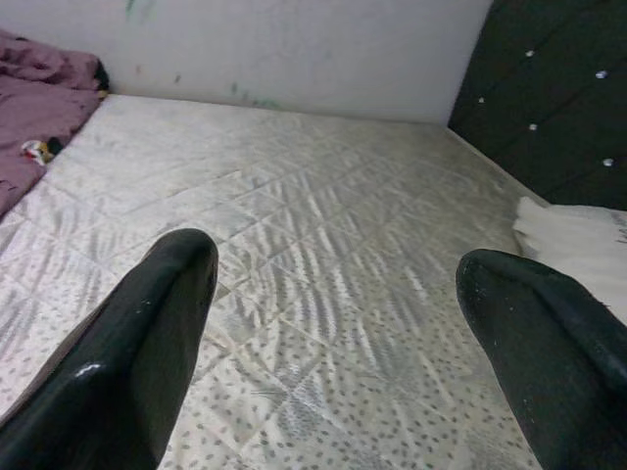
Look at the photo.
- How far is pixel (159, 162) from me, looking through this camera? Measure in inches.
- Roughly 36.2 in.
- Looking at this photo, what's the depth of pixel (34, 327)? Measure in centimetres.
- Its depth is about 51.3 cm.
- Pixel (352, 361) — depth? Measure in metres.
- The camera is 0.552 m from pixel (352, 361).
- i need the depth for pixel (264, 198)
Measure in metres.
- About 0.869 m from the camera.
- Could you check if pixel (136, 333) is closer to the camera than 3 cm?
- no
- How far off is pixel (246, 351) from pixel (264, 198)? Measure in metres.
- Approximately 0.408 m.
